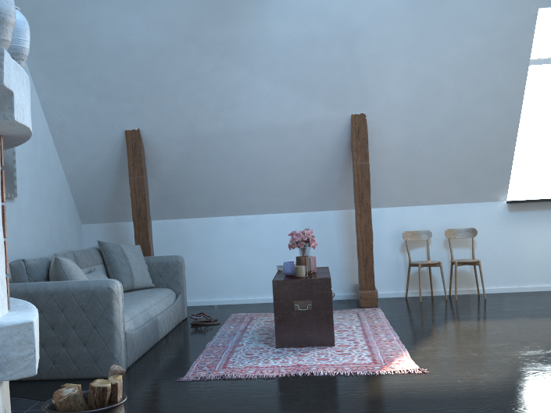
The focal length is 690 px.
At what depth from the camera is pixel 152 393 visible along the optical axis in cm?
396

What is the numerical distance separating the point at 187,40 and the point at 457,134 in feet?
9.03

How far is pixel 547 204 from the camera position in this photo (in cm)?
733

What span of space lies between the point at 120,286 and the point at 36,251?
2189mm

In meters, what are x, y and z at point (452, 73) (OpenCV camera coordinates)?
(1.61, -1.21, 6.36)

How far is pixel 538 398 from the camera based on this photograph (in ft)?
11.5

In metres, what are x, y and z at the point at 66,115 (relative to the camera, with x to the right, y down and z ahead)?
(-2.04, -0.89, 6.67)

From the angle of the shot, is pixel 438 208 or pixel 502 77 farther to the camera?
pixel 438 208

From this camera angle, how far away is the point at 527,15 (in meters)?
5.99

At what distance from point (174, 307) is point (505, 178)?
358 centimetres

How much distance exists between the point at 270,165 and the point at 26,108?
4.58m

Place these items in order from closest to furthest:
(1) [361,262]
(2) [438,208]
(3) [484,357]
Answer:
(3) [484,357], (1) [361,262], (2) [438,208]

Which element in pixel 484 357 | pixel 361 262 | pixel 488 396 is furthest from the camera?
pixel 361 262

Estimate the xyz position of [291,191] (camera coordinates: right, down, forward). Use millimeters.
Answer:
(163, -157, 7285)

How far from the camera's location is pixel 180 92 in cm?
650

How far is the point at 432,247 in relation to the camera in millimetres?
7392

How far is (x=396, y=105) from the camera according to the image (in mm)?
6591

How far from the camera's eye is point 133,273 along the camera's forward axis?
6.15 metres

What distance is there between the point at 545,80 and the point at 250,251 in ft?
26.6

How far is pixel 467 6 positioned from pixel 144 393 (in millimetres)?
4167

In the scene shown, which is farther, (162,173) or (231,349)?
(162,173)

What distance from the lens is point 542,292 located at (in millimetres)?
7230

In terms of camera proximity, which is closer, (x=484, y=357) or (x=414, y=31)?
(x=484, y=357)
